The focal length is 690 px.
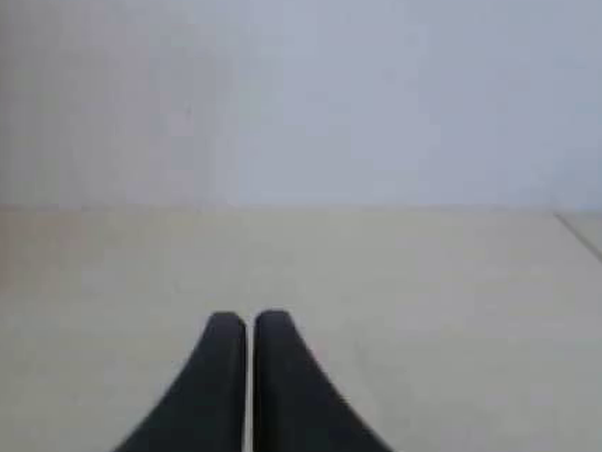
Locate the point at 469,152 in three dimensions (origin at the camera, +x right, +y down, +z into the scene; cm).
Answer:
(16.6, -7.4, 69.4)

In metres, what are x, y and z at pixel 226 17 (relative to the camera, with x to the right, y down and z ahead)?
(-0.066, -0.186, 0.604)

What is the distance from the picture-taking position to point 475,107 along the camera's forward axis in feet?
2.201

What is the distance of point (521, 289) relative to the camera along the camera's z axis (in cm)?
60.6

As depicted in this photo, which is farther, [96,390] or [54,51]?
[54,51]

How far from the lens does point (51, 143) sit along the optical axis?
0.646m

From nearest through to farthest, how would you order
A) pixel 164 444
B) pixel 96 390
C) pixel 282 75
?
pixel 164 444 < pixel 96 390 < pixel 282 75

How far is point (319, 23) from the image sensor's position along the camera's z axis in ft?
2.020

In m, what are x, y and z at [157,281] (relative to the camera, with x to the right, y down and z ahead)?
(-0.121, 0.047, 0.583)

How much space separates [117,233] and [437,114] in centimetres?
32.9

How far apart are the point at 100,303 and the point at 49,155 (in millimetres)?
186

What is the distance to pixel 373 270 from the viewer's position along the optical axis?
62.2 cm

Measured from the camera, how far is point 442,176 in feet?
2.311

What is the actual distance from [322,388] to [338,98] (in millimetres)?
580

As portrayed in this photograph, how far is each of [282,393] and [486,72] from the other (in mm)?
615

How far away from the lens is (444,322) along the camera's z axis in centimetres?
55.5

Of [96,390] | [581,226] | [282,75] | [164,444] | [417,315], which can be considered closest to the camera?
[164,444]

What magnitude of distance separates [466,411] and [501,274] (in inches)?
7.73

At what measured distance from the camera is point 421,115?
0.670 metres

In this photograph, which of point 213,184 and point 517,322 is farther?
point 213,184

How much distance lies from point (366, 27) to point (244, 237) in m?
0.227

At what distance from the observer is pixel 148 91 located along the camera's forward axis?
631 mm

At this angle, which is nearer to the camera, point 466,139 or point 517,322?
point 517,322
